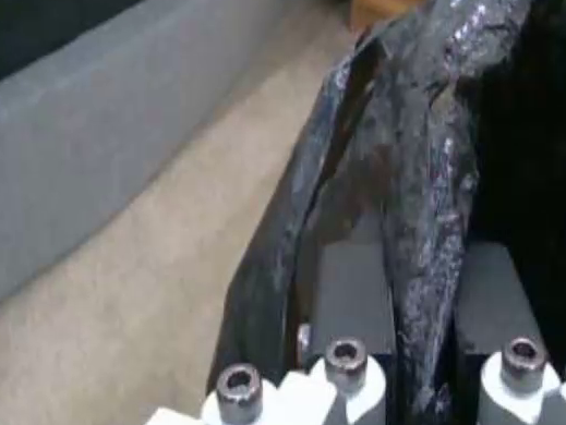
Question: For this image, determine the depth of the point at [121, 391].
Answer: 59.3 cm

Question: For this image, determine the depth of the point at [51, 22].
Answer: 60.6 cm

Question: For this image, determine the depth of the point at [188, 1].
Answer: 78.4 cm

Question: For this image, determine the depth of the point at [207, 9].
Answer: 83.4 cm

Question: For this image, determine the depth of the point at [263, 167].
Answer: 86.7 cm

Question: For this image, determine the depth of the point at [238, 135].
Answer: 91.1 cm

